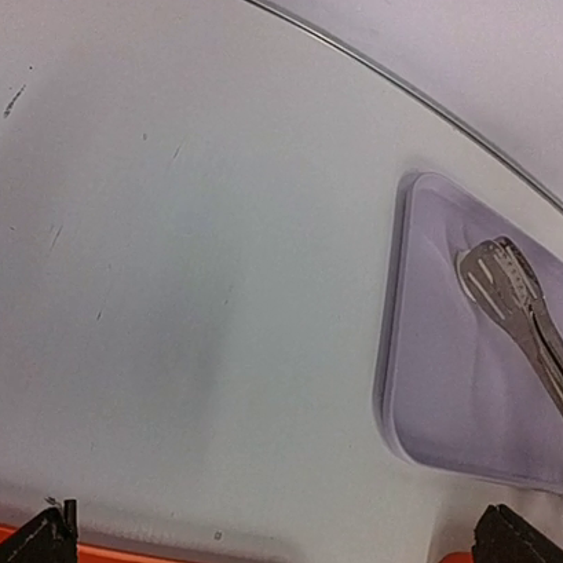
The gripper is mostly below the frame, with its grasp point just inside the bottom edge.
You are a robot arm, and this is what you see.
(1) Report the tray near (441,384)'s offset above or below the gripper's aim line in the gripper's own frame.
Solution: 9.1 cm down
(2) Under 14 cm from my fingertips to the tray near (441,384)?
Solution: No
